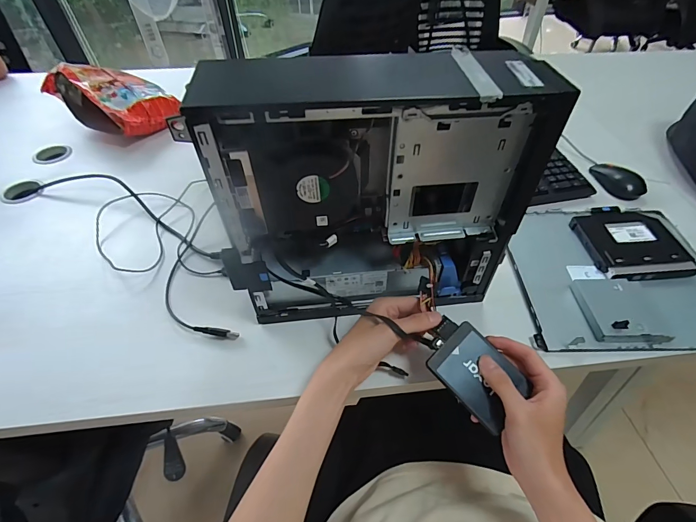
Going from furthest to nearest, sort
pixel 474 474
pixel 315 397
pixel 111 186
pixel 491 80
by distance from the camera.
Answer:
pixel 111 186
pixel 474 474
pixel 315 397
pixel 491 80

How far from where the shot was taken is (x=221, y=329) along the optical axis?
0.47m

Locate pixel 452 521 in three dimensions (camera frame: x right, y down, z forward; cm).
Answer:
(11.9, 29.4, 40.1)

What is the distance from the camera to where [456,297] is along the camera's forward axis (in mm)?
495

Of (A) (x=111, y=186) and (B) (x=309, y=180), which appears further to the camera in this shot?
(A) (x=111, y=186)

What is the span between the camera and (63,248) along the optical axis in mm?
601

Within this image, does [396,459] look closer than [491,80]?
No

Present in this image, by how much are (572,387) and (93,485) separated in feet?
3.18

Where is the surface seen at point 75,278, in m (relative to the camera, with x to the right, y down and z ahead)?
(-0.399, 0.027, 0.552)

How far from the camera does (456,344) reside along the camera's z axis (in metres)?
0.39

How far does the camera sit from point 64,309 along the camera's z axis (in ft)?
1.69

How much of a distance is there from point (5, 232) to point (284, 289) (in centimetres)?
53.1

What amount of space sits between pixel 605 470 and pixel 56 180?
1505 mm

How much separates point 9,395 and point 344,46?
4.129 feet

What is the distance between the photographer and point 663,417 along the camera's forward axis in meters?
1.06

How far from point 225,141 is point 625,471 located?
1308mm

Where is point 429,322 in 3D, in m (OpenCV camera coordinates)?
(0.090, 0.067, 0.396)

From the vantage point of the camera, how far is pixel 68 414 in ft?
1.46

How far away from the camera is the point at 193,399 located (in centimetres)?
42.8

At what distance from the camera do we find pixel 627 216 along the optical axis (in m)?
0.60

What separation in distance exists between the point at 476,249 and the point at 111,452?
0.65 metres

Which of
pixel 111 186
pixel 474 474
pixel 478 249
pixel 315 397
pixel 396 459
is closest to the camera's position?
pixel 315 397
